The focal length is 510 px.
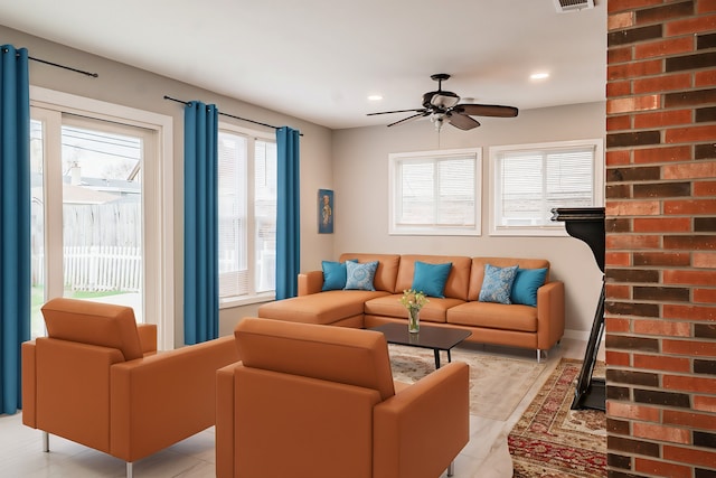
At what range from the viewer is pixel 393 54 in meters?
4.12

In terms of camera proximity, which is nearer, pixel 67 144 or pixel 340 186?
pixel 67 144

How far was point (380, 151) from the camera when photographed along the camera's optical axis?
6.93 meters

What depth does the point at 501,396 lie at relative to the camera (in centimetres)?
378

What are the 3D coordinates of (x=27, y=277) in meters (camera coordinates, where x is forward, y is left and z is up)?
(3.62, 2.35, -0.27)

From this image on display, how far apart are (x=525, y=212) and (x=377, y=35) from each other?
10.4ft

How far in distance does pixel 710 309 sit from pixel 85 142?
444 cm

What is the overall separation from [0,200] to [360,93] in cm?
333

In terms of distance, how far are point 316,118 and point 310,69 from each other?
2.02 m

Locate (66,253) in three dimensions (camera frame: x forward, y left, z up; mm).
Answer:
(4098, 2344, -117)

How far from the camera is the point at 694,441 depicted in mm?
1559

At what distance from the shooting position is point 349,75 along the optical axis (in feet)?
15.4

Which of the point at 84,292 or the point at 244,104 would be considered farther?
the point at 244,104

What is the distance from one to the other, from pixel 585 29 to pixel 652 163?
2399mm

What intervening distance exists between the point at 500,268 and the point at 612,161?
3.97 meters

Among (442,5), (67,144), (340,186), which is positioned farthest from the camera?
(340,186)

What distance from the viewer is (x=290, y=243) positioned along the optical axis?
247 inches

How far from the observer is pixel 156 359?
8.15 feet

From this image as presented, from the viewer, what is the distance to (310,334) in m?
2.00

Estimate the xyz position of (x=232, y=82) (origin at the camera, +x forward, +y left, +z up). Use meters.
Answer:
(4.96, 1.23, 1.53)

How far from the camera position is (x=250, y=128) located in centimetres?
585

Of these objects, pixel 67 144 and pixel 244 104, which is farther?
pixel 244 104

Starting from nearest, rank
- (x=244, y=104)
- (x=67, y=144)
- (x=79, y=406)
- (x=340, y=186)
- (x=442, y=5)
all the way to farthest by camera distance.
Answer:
(x=79, y=406), (x=442, y=5), (x=67, y=144), (x=244, y=104), (x=340, y=186)
